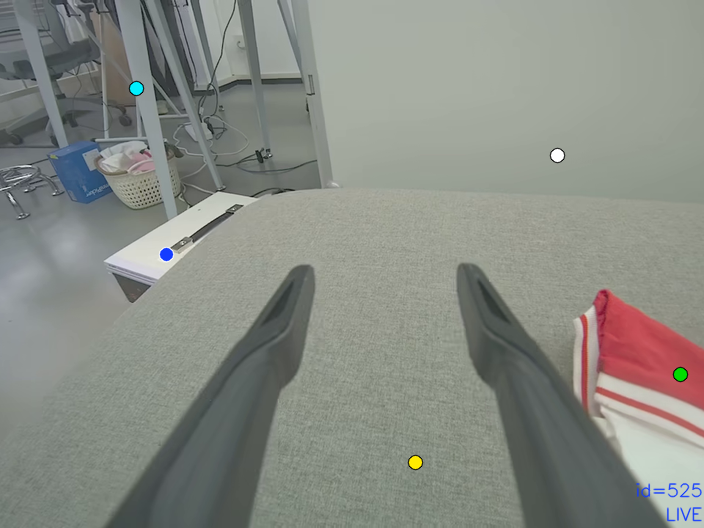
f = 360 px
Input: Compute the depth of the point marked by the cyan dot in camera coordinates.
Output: That's 36.7 inches.
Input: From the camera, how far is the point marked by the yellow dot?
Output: I'd say 7.8 inches.
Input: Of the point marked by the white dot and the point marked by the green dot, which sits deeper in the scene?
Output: the point marked by the white dot
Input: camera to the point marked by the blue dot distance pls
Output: 30.4 inches.
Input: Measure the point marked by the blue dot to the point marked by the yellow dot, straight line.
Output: Close to 28.6 inches.
